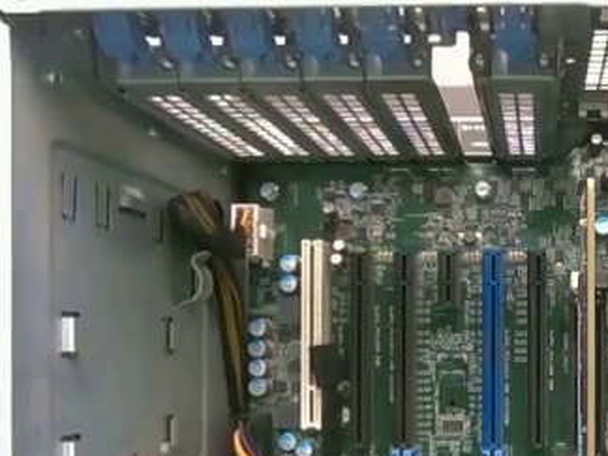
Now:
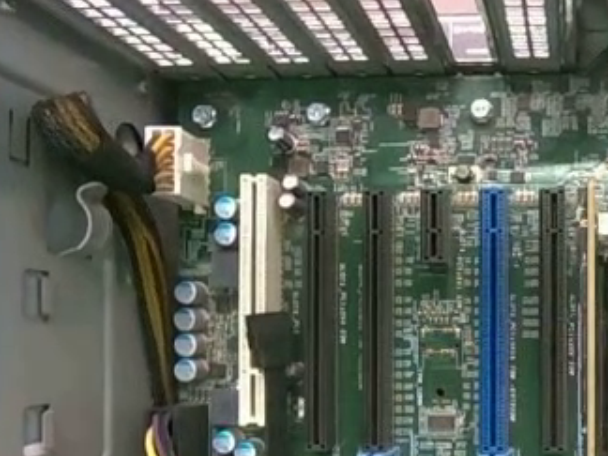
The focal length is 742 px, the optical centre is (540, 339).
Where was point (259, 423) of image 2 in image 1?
[317, 427]
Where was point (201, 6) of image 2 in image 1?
[287, 127]
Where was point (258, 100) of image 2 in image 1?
[310, 179]
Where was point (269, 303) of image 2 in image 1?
[323, 335]
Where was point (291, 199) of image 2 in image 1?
[340, 258]
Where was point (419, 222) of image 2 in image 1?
[436, 274]
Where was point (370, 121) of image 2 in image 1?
[398, 196]
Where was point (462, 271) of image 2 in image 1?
[469, 311]
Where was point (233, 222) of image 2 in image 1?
[294, 274]
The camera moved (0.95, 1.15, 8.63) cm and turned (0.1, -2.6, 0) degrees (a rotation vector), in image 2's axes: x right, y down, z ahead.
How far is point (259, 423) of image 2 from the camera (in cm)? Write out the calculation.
Match in image 1: (317, 427)
Lens distortion: small
Without the rotation = (317, 427) rotated by (-0.1, 2.6, 0) degrees = (353, 427)
Disparity in x = 353 - 259 = 94 px
Pixels from centre = 353 - 540 = -187 px
Depth = (focal length * move right - pixels from centre * move ahead) / disparity = (742 * 0.95 - (-187) * 8.63) / 94 = (704.9 - (-1613.81)) / 94 = 2318.71 / 94 = 24.7 cm
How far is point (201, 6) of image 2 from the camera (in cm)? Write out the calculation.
Match in image 1: (287, 127)
Lens distortion: small
Without the rotation = (287, 127) rotated by (-0.1, 2.6, 0) degrees = (324, 131)
Disparity in y = 131 - 6 = 125 px
Pixels from centre = 131 - 339 = -208 px
Depth = (focal length * move down - pixels from centre * move ahead) / disparity = (742 * 1.15 - (-208) * 8.63) / 125 = (853.3 - (-1795.04)) / 125 = 2648.34 / 125 = 21.2 cm
